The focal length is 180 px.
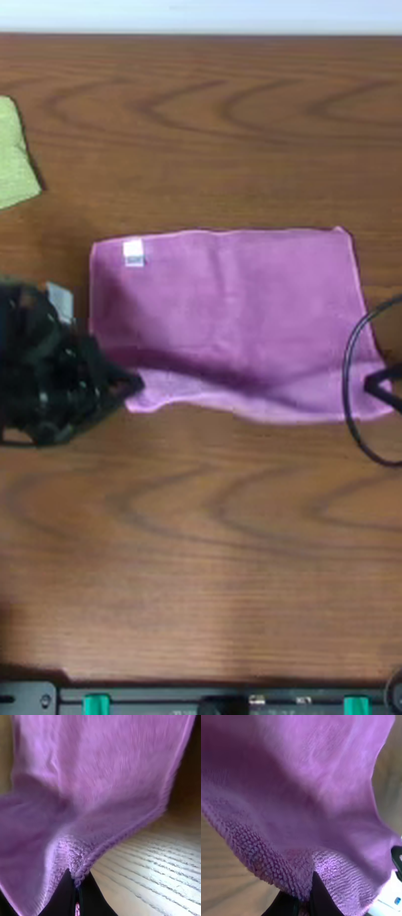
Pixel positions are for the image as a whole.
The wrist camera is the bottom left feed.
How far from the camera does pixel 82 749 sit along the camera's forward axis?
192 millimetres

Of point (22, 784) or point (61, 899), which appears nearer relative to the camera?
point (61, 899)

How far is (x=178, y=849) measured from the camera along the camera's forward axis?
142 mm

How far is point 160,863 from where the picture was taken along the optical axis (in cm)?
15.3

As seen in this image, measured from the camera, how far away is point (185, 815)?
13.7 cm

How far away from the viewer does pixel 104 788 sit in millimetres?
181

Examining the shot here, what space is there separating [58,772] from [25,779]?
9.7 cm

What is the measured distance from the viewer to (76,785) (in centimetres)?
20.7

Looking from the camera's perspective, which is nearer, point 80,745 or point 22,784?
point 80,745

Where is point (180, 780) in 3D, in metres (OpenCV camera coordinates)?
(0.055, -0.025, 0.137)

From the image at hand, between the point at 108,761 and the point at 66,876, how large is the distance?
0.124m

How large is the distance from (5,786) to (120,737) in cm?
30.3

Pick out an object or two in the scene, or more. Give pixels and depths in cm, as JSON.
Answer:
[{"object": "cloth", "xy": [87, 787], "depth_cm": 19.6}]

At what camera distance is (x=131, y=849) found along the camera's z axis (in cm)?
17.0

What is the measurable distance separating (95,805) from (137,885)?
8.4 centimetres

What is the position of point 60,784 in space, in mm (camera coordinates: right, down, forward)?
(-51, -40, 224)

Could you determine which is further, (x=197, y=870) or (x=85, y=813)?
(x=85, y=813)

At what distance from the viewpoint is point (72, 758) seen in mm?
204
